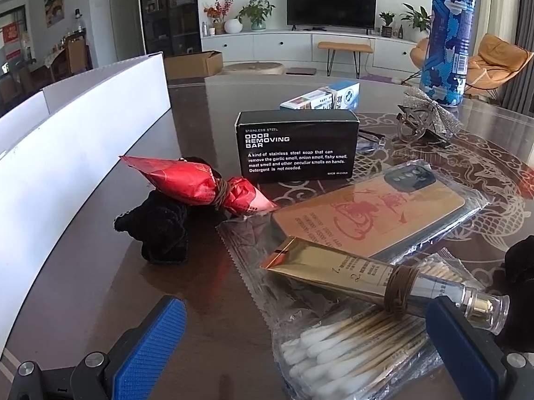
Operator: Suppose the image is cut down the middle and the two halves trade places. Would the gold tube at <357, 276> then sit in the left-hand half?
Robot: yes
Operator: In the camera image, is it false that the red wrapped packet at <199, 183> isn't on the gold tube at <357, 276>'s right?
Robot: no
